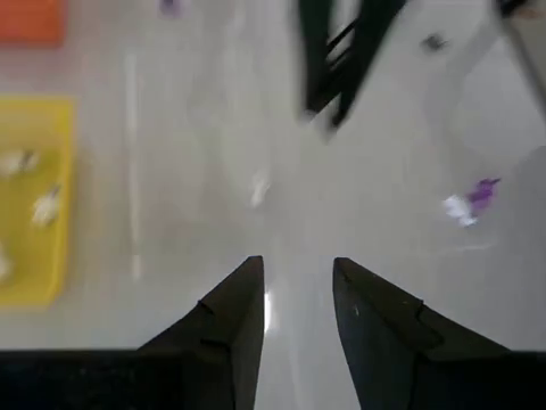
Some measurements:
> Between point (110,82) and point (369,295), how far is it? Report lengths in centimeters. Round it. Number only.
35
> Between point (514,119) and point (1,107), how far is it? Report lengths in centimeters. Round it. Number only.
53
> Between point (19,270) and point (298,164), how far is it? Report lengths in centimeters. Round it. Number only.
25
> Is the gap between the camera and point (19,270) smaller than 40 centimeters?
yep
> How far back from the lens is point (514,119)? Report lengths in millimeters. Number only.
452
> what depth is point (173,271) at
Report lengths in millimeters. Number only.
303
